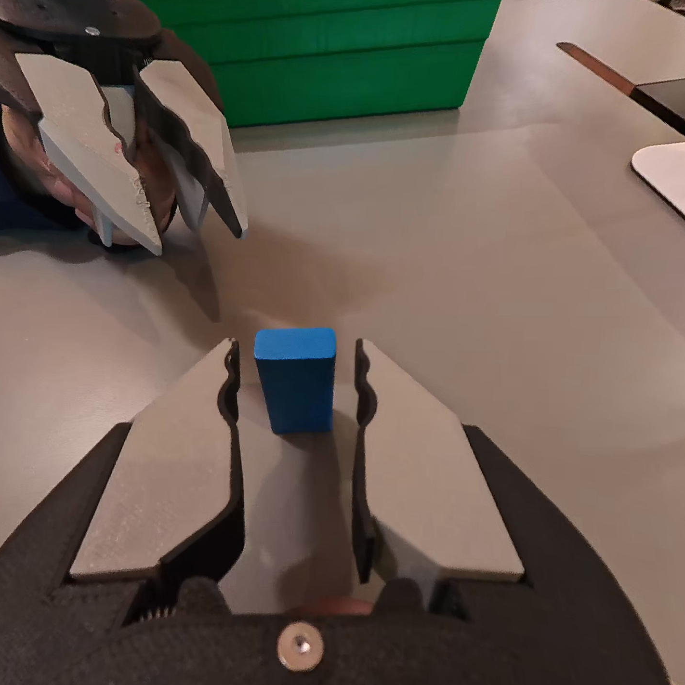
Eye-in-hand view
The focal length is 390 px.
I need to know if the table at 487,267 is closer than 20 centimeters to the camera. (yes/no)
no
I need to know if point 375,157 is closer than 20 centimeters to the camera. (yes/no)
no
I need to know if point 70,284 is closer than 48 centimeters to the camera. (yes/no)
yes
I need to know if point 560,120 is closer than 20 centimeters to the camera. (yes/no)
no
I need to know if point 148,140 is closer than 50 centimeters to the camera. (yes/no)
yes
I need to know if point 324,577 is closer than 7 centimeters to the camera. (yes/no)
no
